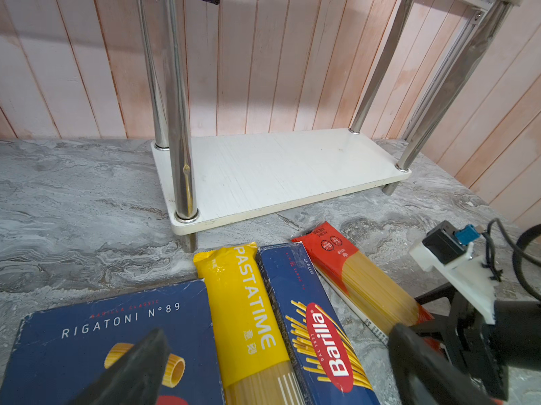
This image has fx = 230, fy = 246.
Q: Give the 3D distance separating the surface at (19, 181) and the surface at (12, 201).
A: 44 mm
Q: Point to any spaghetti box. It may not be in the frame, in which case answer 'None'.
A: (296, 298)
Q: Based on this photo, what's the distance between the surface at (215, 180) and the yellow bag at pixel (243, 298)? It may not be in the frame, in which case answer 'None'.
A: 172 mm
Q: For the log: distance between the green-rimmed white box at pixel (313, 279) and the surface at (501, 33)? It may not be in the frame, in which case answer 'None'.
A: None
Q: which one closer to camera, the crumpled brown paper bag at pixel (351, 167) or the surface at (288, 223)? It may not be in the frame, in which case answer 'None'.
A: None
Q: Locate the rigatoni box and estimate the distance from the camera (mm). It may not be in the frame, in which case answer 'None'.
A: (117, 326), 193 mm
